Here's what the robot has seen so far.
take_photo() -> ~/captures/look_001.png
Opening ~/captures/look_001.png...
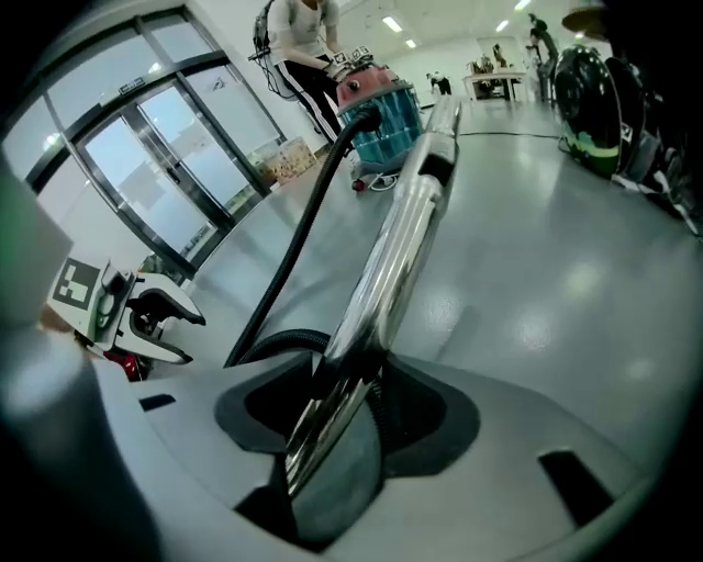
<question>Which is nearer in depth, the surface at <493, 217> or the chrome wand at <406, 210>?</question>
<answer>The chrome wand at <406, 210> sits closer.</answer>
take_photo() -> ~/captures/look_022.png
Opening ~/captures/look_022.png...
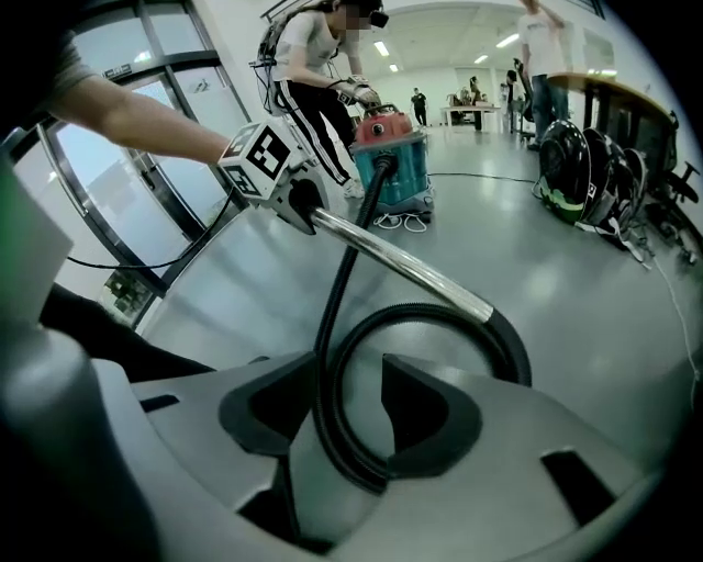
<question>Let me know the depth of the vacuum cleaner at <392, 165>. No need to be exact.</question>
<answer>Approximately 538 mm.</answer>
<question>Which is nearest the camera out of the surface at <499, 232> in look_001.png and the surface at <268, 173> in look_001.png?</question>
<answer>It's the surface at <499, 232> in look_001.png.</answer>
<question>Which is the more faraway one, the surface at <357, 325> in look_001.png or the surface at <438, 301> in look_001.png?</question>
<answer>The surface at <438, 301> in look_001.png is the more distant one.</answer>
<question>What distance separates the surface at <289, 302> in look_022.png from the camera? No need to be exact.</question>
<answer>That's 624 mm.</answer>
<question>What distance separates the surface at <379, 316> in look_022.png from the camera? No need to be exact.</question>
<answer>I'd say 449 mm.</answer>
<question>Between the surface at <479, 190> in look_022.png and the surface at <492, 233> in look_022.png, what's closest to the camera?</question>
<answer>The surface at <492, 233> in look_022.png.</answer>
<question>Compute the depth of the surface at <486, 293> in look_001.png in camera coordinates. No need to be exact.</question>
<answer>235 mm, roughly.</answer>
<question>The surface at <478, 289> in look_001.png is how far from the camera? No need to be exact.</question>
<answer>The depth is 246 mm.</answer>
